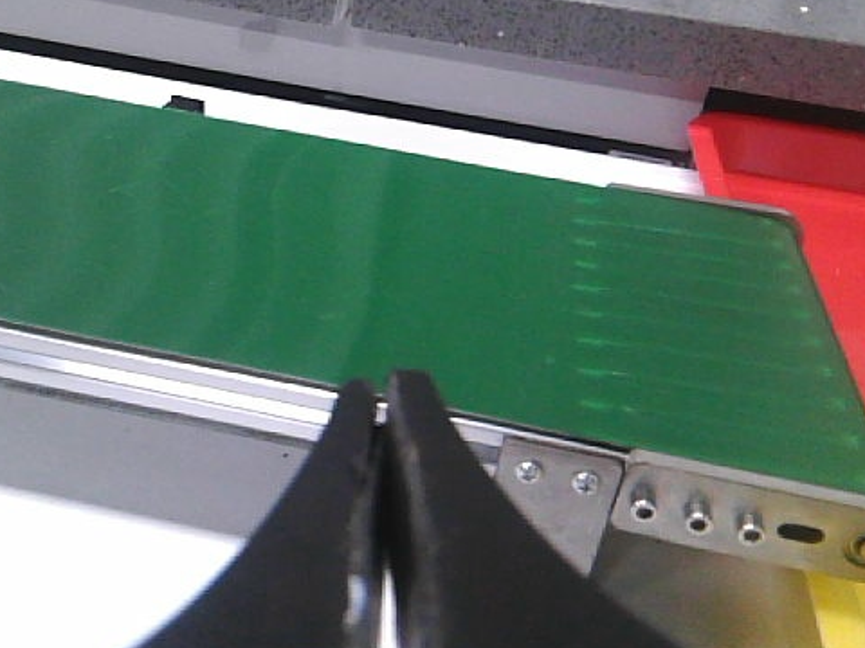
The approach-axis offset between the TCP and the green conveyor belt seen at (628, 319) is 166 mm.
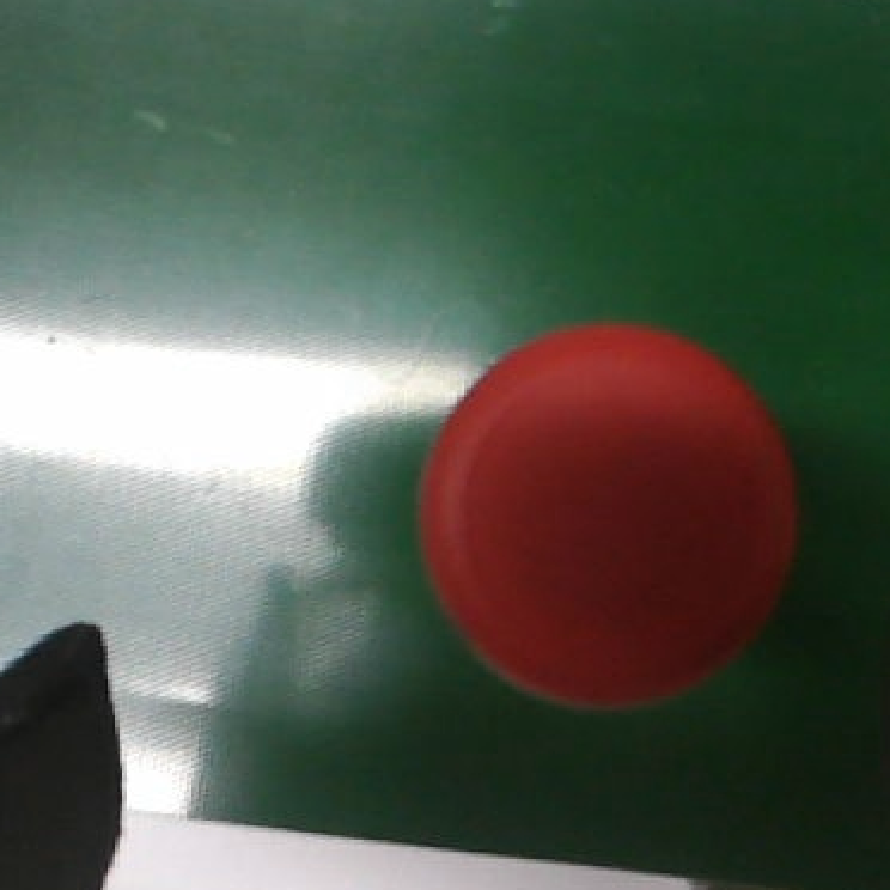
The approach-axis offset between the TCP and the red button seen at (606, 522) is 22 mm.
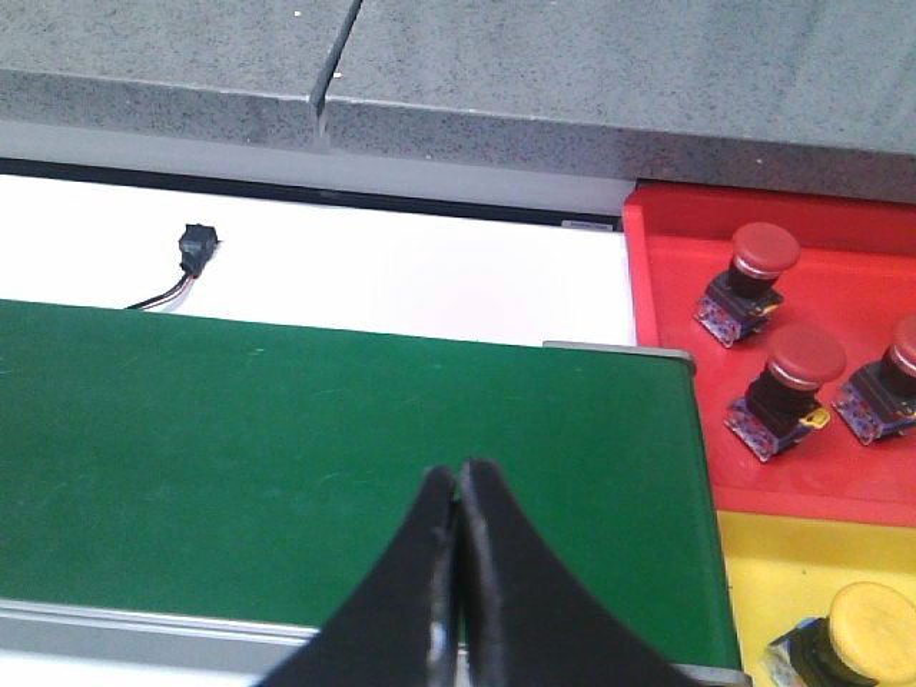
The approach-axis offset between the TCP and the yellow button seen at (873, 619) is 119 mm.
